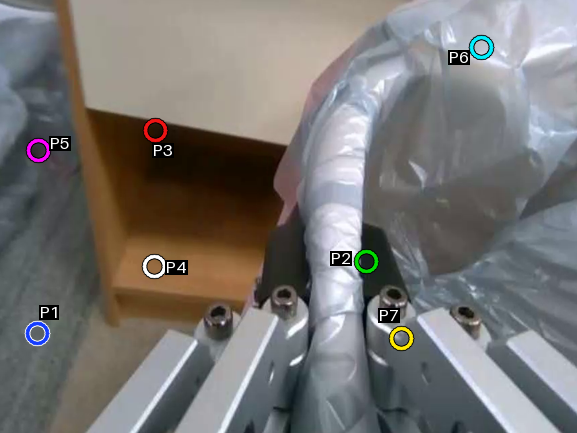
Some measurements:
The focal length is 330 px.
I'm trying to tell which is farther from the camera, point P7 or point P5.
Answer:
That would be point P5.
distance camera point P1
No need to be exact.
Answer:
That's 0.46 m.
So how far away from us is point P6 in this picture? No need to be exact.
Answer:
0.13 m, roughly.
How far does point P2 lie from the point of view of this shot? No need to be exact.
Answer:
About 0.11 m.
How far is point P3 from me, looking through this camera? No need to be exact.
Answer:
Approximately 0.61 m.
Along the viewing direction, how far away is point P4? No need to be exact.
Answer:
Looks like 0.48 m.
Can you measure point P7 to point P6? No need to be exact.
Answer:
Roughly 0.10 m.
